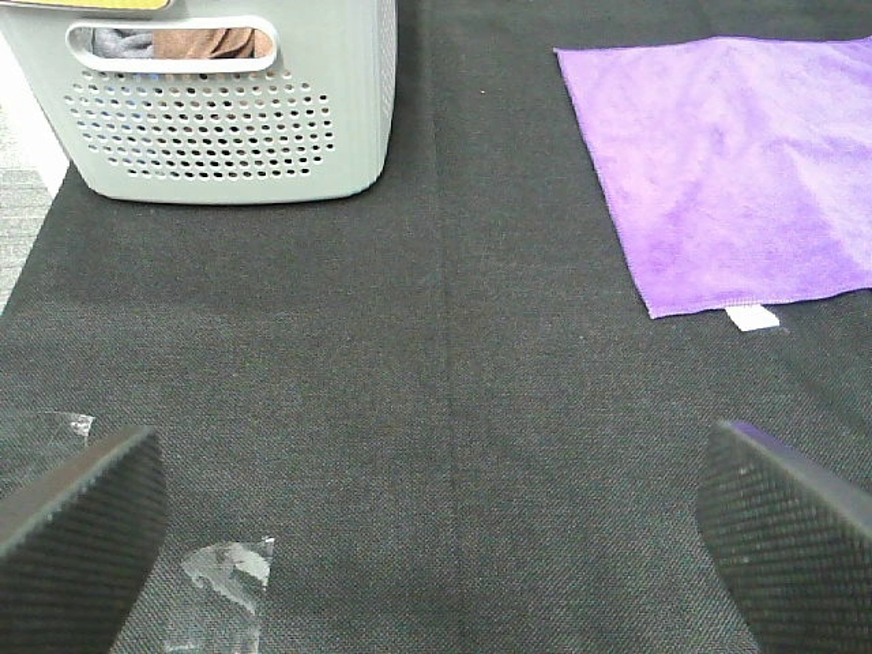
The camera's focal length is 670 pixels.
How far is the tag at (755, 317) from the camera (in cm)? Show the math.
Actual span ≈ 2.8 cm
Endpoints: (731, 319), (775, 316)
Span in pixels = √((775 − 731)² + (319 − 316)²) = 44 px
Depth = focal length × actual span / span in pixels = 670 × 2.8 / 44 = 42.6 cm
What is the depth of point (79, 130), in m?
0.413
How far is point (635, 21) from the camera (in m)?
0.655
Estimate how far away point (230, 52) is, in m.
0.370
